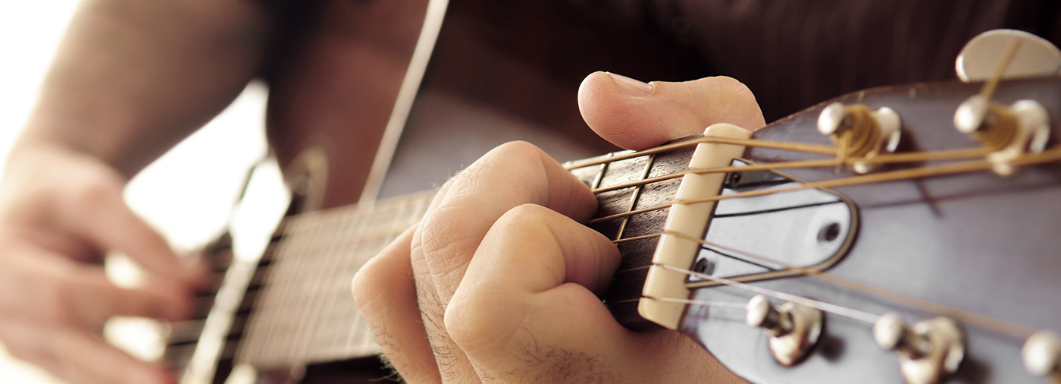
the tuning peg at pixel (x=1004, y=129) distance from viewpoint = 22.5 centimetres
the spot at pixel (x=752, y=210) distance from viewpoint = 31.2 centimetres
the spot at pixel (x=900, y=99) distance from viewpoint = 26.1 centimetres
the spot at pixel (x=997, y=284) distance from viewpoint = 23.2 centimetres
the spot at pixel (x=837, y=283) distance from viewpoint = 27.1 centimetres
